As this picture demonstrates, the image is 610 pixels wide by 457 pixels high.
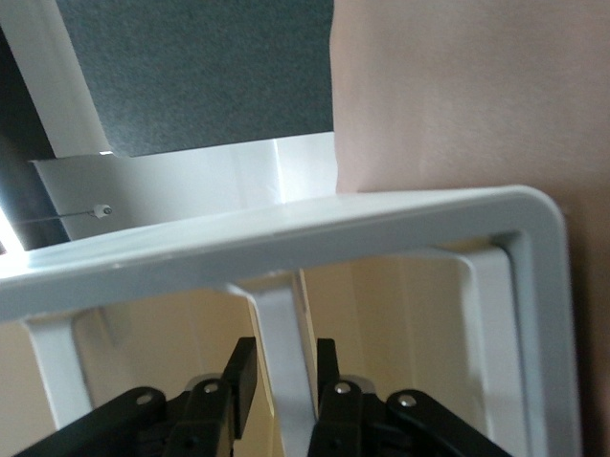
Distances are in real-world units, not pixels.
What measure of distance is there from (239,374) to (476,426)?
0.281 ft

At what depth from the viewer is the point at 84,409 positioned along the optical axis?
111mm

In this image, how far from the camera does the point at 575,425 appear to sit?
11.4 cm

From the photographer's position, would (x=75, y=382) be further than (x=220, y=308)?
No

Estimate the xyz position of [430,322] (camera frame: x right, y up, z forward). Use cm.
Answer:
(5.9, -4.4, 17.3)

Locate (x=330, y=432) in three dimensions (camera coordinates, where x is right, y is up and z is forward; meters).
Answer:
(0.006, -0.049, 0.089)

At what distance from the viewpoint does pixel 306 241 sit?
4.08 inches

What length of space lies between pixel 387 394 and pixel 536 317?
25.6cm

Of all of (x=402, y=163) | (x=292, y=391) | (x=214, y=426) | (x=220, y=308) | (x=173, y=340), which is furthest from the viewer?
(x=402, y=163)

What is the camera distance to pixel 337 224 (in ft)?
0.340

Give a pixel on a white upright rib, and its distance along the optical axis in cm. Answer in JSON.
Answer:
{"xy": [285, 352], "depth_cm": 11.0}

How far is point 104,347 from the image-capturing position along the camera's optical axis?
12.1 centimetres

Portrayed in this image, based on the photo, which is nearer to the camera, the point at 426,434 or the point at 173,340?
the point at 426,434

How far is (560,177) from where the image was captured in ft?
0.383

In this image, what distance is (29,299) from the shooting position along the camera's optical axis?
10.4cm

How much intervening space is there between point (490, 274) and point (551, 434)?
5.4 centimetres

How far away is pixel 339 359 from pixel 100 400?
0.290 metres

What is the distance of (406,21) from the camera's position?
8.83 inches
